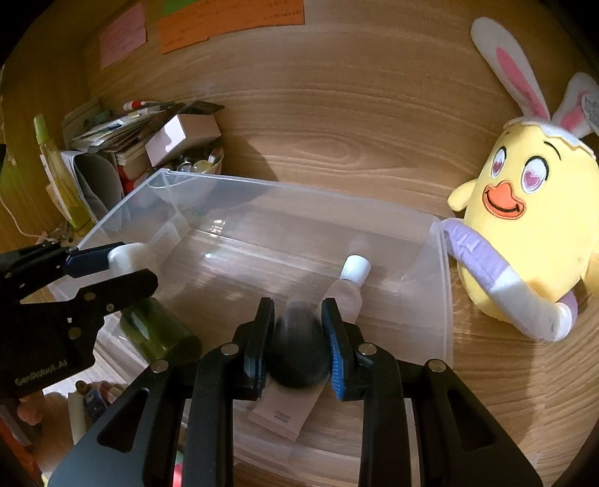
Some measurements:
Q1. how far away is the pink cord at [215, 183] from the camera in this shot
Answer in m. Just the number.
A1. Not visible

Q2. Is a white cap in the frame? Yes or no?
A2. Yes

Q3. How much distance lies between the point at [342, 184] and the point at [297, 129], point to point? Answer in m. Just the number.
A3. 0.086

Q4. Does the camera see the point at [210, 377] at a greater distance than the point at [347, 59]? Yes or no?
A4. No

